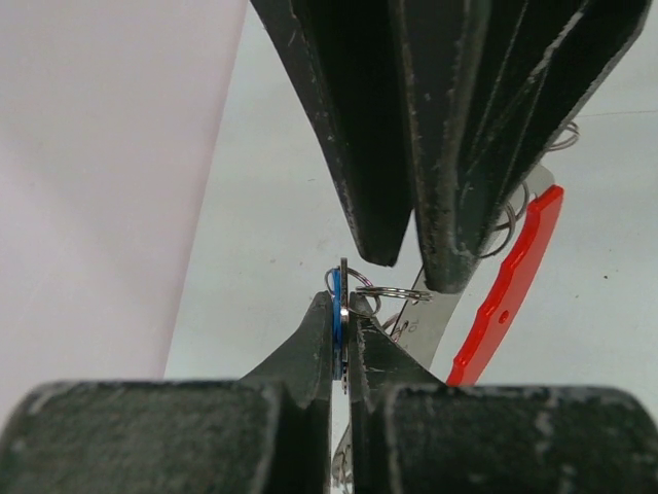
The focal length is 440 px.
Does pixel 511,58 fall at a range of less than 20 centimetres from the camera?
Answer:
Yes.
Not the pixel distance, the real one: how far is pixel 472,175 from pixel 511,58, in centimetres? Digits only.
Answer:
2.4
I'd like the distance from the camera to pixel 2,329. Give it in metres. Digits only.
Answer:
0.536
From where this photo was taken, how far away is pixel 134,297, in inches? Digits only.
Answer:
25.4
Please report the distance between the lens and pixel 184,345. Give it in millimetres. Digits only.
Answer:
661
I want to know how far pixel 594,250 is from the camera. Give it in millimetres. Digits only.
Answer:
331
